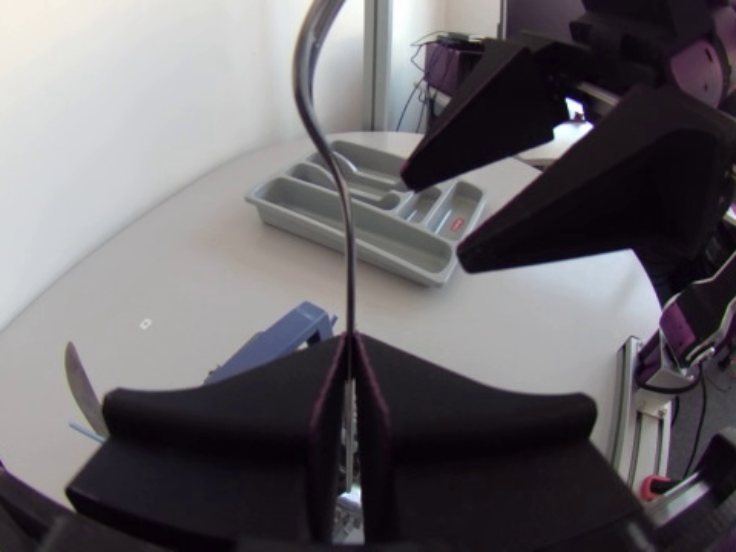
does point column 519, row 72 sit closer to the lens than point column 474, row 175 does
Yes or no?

Yes.

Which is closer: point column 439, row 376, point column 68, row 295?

Point column 439, row 376.

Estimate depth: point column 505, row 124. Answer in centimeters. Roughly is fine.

13 centimetres.

